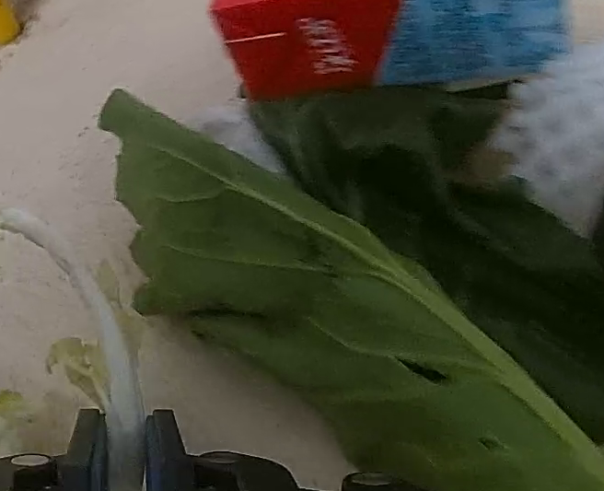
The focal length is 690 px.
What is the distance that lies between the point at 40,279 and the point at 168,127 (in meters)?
0.08

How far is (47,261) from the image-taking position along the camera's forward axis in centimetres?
23.8

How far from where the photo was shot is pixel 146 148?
0.21 metres

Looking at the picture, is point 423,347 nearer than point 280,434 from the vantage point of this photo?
Yes

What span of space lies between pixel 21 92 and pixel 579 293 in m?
0.26

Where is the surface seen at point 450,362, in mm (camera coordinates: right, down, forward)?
(35, 26, 158)

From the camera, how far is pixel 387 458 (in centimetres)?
16.5

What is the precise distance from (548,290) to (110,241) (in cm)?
15.0

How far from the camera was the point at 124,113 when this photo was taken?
21.2 centimetres

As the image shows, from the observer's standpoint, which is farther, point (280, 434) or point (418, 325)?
point (280, 434)

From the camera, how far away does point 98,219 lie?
24.8 centimetres

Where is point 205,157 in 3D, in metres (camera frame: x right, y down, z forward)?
(-0.027, -0.025, 0.192)

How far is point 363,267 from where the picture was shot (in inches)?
6.73

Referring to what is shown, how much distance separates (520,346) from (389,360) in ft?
0.14

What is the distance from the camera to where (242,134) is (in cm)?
20.3

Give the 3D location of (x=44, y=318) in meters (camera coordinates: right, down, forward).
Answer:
(-0.087, 0.025, 0.222)

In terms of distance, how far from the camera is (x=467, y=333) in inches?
6.31

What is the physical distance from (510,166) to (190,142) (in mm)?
91

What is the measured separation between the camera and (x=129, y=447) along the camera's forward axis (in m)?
0.12

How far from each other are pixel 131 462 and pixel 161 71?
0.22 meters

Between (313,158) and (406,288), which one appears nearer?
(406,288)
